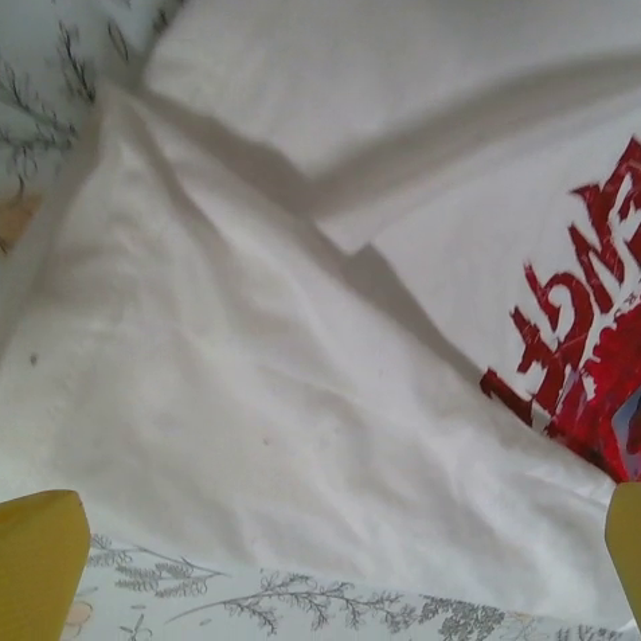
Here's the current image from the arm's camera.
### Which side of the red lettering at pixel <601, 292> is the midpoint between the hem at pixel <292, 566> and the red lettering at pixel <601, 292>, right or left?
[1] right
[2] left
2

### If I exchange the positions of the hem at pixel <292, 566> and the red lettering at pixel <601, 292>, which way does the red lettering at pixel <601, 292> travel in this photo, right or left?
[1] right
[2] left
2

